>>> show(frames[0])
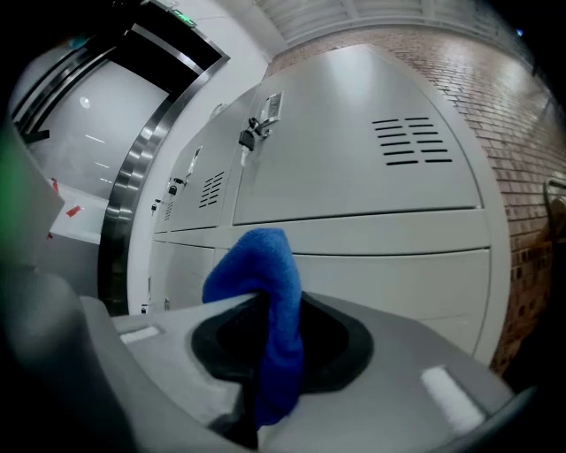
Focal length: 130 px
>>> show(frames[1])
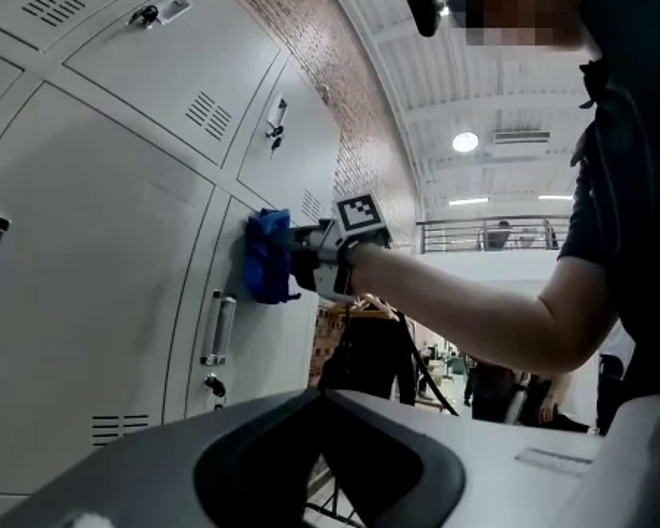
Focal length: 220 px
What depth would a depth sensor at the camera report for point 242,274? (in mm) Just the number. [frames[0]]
98

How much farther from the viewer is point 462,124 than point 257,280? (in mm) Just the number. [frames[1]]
3410

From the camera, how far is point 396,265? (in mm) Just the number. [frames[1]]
294

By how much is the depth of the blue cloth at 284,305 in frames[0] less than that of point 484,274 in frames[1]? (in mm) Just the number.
3937

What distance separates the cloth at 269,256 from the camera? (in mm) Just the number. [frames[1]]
348

